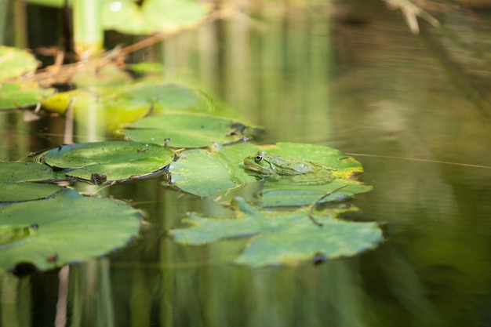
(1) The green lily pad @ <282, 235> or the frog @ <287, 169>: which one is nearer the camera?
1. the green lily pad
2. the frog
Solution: 1
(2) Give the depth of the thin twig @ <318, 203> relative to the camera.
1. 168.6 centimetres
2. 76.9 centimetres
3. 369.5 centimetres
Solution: 2
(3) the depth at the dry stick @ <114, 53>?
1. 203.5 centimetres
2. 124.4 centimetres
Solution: 2
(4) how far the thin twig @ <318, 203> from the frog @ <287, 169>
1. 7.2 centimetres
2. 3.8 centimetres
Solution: 1
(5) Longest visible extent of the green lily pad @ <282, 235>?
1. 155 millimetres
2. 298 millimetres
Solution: 1
